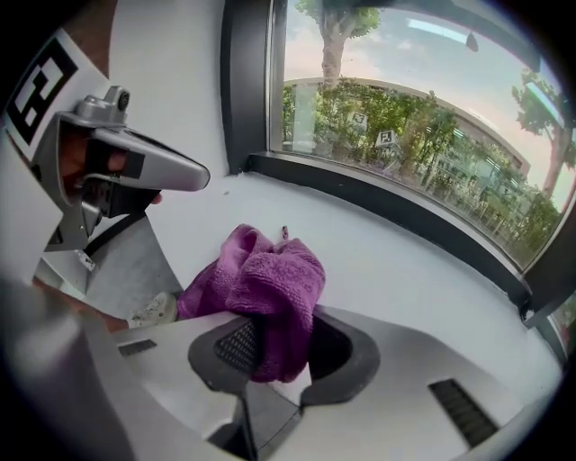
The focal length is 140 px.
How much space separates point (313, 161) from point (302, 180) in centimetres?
6.0

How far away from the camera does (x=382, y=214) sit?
22.9 centimetres

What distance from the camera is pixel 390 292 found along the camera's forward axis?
13.0 cm

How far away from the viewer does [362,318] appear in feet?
0.211

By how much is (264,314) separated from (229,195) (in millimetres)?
268

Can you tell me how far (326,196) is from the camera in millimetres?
278

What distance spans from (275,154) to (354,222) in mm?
285

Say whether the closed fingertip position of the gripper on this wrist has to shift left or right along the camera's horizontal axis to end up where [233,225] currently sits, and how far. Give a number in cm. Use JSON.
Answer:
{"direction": "left", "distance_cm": 7.8}

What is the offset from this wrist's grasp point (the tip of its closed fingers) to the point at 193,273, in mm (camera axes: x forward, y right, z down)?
(38, -108, -5)

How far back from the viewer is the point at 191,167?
0.094 metres

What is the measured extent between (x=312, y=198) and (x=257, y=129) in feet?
0.875

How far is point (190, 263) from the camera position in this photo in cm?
15.5

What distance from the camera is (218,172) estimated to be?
0.344 m

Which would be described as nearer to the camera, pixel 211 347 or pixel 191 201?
pixel 211 347

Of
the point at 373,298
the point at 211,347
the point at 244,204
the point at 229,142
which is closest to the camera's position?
the point at 211,347

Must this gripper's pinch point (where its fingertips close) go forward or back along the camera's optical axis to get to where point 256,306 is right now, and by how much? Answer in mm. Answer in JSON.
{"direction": "back", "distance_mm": 34}

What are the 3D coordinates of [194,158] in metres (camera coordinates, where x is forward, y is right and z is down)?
(0.272, -0.226, -0.188)

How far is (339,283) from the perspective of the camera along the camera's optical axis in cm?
14.3

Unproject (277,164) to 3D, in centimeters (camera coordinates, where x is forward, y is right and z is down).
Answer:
(31.8, -2.3, -17.5)

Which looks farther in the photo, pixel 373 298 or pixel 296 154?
pixel 296 154

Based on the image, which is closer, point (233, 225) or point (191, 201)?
point (233, 225)

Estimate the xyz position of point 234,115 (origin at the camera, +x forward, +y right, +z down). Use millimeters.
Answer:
(254, -126, -285)

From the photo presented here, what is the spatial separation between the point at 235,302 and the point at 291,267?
42 mm

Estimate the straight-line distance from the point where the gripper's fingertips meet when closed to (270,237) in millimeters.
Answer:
100

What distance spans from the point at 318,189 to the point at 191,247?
0.266 meters

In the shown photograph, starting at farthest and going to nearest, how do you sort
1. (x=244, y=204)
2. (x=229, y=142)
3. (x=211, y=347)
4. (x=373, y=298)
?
(x=229, y=142) > (x=244, y=204) > (x=373, y=298) > (x=211, y=347)

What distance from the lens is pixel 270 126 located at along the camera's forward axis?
35.0cm
